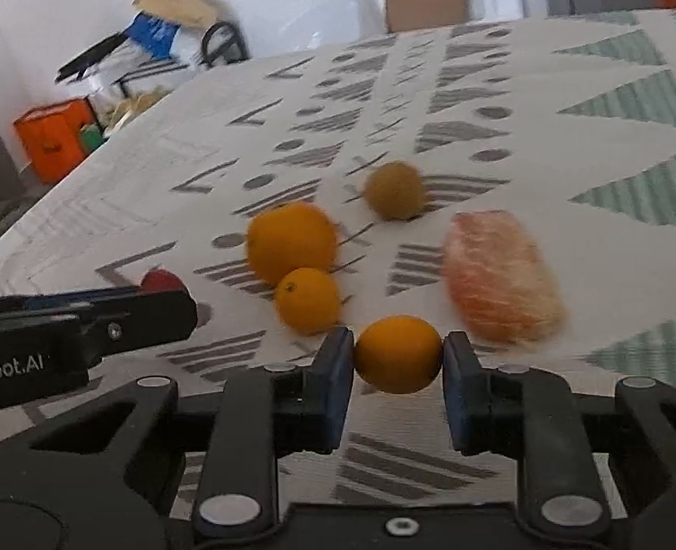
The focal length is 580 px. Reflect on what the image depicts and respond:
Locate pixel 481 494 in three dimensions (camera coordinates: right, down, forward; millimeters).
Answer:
(38, 63, 153)

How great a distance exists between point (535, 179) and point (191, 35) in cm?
169.8

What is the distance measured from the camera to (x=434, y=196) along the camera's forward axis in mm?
264

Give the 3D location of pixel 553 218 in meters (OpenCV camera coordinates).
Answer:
(0.088, -0.022, 0.227)

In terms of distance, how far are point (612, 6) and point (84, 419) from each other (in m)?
1.685

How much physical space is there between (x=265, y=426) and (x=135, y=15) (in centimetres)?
217.5

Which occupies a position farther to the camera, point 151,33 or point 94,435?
point 151,33

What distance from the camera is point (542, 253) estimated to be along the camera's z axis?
21.5 centimetres

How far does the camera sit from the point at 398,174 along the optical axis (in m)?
0.253

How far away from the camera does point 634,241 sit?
0.203 m

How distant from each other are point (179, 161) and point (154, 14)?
62.78 inches

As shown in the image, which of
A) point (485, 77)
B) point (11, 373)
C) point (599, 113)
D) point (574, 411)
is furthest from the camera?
point (485, 77)

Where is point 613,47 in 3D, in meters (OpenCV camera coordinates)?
(0.181, -0.148, 0.333)

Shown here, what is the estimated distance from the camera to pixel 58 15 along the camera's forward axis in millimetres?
1994

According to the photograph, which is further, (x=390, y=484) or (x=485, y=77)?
(x=485, y=77)

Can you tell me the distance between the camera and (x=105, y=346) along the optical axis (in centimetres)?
15.7

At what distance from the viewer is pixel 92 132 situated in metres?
2.094

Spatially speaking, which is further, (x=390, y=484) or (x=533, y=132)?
(x=533, y=132)

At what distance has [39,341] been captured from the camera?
13.2 centimetres

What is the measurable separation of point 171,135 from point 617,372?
369mm

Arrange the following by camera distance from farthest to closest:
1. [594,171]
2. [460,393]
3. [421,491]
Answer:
[594,171]
[421,491]
[460,393]

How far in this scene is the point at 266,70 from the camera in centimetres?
49.0

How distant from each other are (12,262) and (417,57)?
324 millimetres
